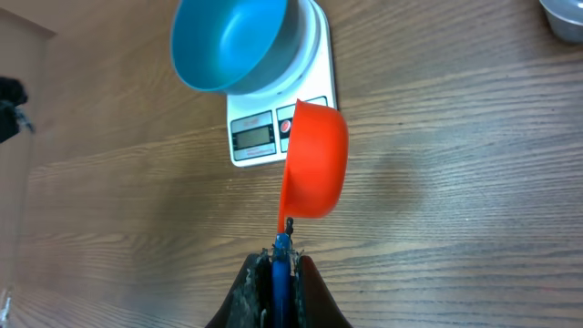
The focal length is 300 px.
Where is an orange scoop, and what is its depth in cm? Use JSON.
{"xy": [314, 171], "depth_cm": 13.6}
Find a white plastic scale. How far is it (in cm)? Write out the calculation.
Pixel: (260, 110)
Edge pixels: (235, 165), (329, 38)
Apparent span = sqrt((329 - 235)**2 + (165 - 38)**2) = 158 px
Actual span ~ 19.6 cm
Depth = focal length * actual span / apparent span = 300 * 19.6 / 158 = 37.2 cm
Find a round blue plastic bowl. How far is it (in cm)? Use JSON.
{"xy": [235, 35], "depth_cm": 39.5}
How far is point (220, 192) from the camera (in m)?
0.422
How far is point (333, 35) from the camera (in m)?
0.365
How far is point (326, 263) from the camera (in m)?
0.328
